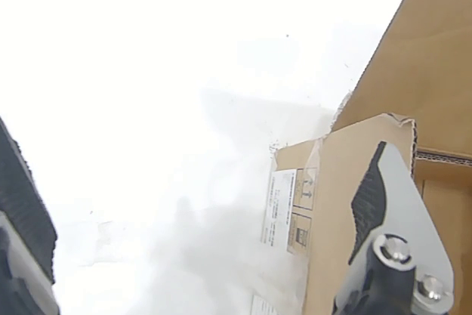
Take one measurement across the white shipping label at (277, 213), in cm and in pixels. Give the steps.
Real size ≈ 8.2 cm
Edges: (273, 246), (283, 170)
Size in the image = sqrt((283 - 273)^2 + (246 - 170)^2) = 77 px
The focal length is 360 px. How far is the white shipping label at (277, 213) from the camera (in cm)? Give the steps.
Distance from the camera = focal length * real size / size in the image = 360 * 8.2 / 77 = 38.3 cm
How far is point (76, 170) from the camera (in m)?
0.411
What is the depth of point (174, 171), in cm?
41.5
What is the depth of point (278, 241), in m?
0.366
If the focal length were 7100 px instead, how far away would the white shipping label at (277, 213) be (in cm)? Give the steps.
Distance from the camera = focal length * real size / size in the image = 7100 * 8.2 / 77 = 756.1 cm
